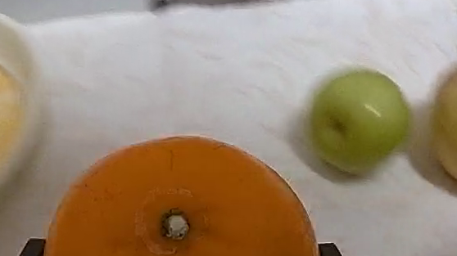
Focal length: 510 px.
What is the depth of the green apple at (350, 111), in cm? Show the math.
True size: about 4.7 cm
Edge pixels: (325, 82), (387, 155)
Size in the image = sqrt((387 - 325)^2 + (155 - 82)^2) = 96 px
Depth = focal length * true size / size in the image = 510 * 4.7 / 96 = 25.0 cm
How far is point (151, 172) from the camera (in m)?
0.097
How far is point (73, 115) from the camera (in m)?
0.290
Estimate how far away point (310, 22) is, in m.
0.343
